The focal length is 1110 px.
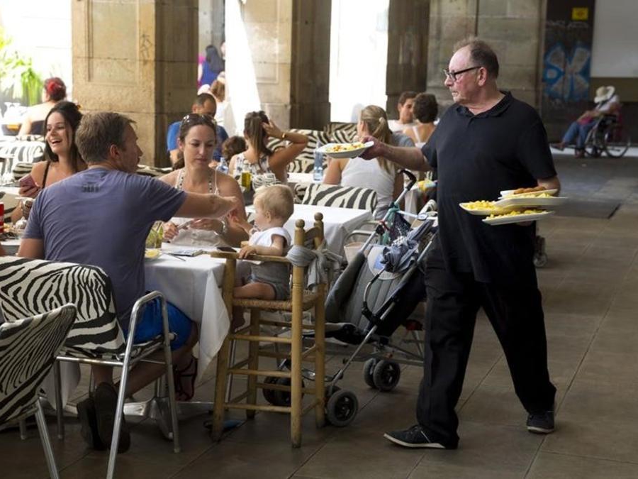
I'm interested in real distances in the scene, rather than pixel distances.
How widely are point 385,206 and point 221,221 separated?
106 centimetres

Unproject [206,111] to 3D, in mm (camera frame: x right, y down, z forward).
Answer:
(-908, -1037, 8984)

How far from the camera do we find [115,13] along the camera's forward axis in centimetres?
931

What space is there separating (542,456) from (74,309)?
7.22ft

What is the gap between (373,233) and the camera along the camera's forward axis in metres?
5.70

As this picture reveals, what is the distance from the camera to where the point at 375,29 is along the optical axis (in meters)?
16.4

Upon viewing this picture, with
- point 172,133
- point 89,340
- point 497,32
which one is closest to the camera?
point 89,340

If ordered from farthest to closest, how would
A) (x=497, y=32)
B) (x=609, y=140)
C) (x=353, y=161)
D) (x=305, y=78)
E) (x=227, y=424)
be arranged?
(x=609, y=140)
(x=497, y=32)
(x=305, y=78)
(x=353, y=161)
(x=227, y=424)

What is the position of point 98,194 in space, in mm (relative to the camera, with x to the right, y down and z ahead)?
(-853, -176, 4317)

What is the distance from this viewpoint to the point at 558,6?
78.2 feet

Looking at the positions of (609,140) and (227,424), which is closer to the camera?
(227,424)

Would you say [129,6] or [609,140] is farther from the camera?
[609,140]

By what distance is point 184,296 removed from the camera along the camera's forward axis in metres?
4.62

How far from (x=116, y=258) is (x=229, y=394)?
3.51 ft

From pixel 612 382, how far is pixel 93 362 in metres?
2.85

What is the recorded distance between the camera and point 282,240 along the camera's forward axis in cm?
487

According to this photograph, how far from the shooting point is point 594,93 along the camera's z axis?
940 inches

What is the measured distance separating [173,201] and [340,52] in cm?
1258

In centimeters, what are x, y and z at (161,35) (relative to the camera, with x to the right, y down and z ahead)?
(-132, -171, 934)

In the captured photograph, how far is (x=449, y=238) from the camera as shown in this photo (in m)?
4.59

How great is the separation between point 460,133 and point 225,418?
1645mm

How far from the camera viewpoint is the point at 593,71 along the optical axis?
23749 mm
